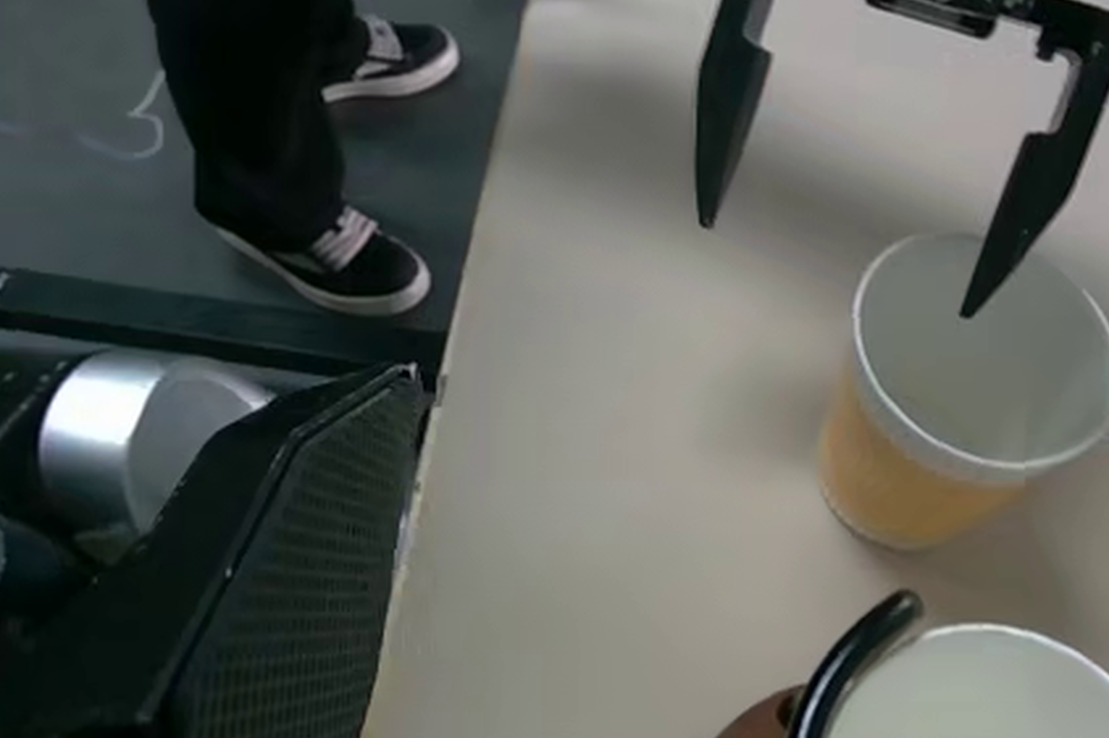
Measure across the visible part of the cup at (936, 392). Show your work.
Physical span: about 6.6 cm
Endpoints: (845, 371), (1101, 432)
Span in the image = sqrt((1101 - 845)^2 + (432 - 371)^2) = 263 px
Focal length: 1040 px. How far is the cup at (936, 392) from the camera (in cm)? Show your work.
Depth = focal length * physical span / span in the image = 1040 * 6.6 / 263 = 26.1 cm
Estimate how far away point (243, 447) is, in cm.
7.6
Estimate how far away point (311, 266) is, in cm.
117.5
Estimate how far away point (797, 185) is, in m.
0.402
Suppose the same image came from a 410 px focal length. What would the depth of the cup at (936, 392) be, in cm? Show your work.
Depth = focal length * physical span / span in the image = 410 * 6.6 / 263 = 10.3 cm
